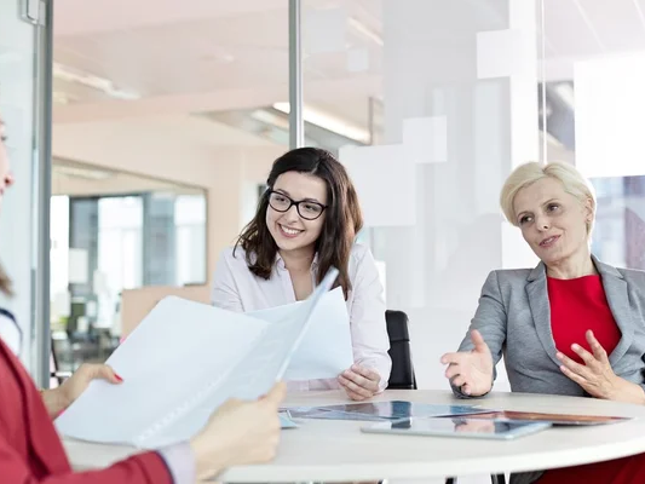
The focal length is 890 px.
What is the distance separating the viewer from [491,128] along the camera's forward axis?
4.06m

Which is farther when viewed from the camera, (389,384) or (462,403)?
(389,384)

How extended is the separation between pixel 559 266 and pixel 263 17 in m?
4.48

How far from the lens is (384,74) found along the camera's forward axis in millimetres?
4322

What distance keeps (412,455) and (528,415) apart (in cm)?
48

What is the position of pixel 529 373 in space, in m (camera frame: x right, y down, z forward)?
(0.58, 0.37, 2.49)

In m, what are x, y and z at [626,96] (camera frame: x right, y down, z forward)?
(1.30, -0.62, 3.79)

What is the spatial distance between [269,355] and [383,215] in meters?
3.02

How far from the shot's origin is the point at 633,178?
3750 millimetres

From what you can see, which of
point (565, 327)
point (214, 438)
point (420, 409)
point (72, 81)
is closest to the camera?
point (214, 438)

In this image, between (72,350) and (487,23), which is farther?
(72,350)

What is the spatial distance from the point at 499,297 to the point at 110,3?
16.7ft

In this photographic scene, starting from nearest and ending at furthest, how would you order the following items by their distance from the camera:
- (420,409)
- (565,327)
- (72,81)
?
(420,409) < (565,327) < (72,81)

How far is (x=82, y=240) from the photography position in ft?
43.5

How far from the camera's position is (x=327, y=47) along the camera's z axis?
14.6ft

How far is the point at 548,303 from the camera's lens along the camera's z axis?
2.51m

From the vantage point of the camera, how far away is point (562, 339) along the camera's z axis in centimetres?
246

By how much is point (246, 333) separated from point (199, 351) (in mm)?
84

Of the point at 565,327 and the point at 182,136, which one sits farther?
the point at 182,136

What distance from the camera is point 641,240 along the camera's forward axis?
147 inches

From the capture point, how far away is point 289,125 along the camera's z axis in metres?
4.54

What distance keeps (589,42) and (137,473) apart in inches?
132

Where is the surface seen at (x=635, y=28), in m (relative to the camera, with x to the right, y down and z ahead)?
(1.33, -0.91, 3.77)
